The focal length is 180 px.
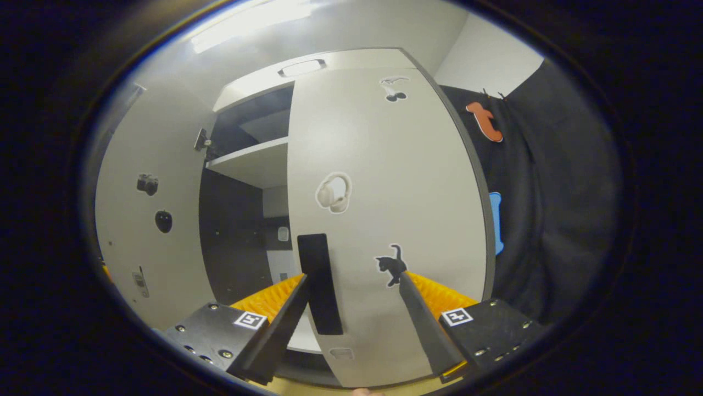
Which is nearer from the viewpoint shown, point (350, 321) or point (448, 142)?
point (350, 321)

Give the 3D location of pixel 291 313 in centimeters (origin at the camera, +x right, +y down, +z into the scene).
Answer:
(-4.2, 8.6, 9.3)

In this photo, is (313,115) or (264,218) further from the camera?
(264,218)

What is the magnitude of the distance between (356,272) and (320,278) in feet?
0.14

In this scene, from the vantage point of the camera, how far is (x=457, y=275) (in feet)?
0.60

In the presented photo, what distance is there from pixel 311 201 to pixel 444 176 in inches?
6.68

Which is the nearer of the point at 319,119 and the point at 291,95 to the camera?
the point at 319,119

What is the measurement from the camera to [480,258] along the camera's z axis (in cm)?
18.4

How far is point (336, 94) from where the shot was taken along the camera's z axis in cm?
22.7

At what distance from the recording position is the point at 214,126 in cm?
28.1

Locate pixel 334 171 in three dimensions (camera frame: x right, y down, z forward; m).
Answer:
(-0.021, -0.041, 0.202)

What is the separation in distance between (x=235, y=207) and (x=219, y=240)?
0.12 metres

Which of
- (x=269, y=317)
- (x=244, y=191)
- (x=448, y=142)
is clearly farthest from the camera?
(x=244, y=191)

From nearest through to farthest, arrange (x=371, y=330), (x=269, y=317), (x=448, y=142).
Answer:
(x=269, y=317) < (x=371, y=330) < (x=448, y=142)

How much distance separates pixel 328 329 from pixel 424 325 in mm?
139

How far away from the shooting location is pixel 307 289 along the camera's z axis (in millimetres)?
143

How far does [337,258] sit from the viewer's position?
18.4 cm

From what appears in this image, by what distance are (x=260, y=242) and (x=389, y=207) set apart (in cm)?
45.3

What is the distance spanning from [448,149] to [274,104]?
386 millimetres

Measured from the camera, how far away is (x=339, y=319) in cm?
15.9

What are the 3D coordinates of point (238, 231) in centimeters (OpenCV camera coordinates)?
(-29.7, 8.8, 38.1)

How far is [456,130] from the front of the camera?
0.21 meters

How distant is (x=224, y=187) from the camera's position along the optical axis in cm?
34.7
